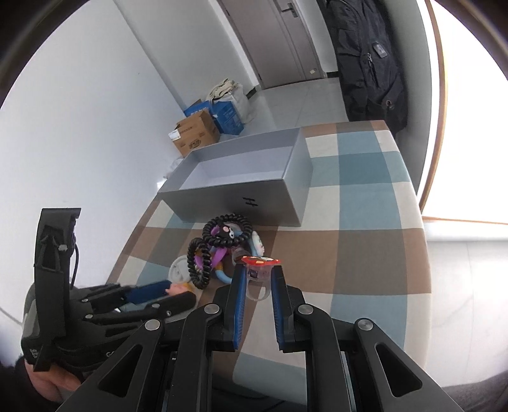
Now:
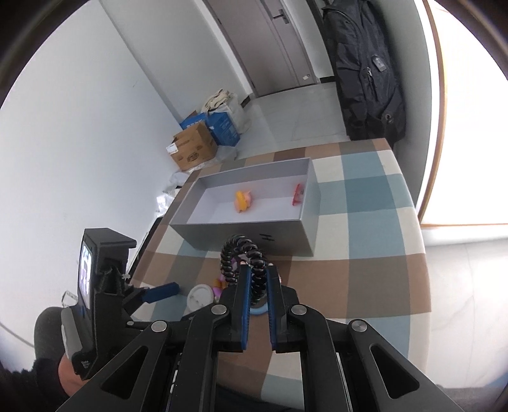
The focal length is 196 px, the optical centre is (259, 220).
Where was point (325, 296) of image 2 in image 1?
[311, 269]
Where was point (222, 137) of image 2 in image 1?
[225, 125]
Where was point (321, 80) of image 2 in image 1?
[328, 74]
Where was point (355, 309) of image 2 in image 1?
[344, 284]
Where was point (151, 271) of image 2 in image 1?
[139, 245]
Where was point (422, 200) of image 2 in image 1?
[423, 191]
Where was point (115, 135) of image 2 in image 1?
[118, 120]
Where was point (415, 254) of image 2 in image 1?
[412, 229]
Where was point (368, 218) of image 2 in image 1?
[361, 191]
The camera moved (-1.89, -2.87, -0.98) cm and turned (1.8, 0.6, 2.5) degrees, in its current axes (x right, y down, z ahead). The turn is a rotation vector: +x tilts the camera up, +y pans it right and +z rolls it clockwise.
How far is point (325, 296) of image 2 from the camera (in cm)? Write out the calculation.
Same point in image 1: (311, 269)
Lens distortion: too large to triangulate
Depth by eye ≈ 17.3 cm
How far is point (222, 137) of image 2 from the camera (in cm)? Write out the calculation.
Same point in image 1: (225, 125)
Lens distortion: too large to triangulate
Depth by eye ≈ 131.5 cm
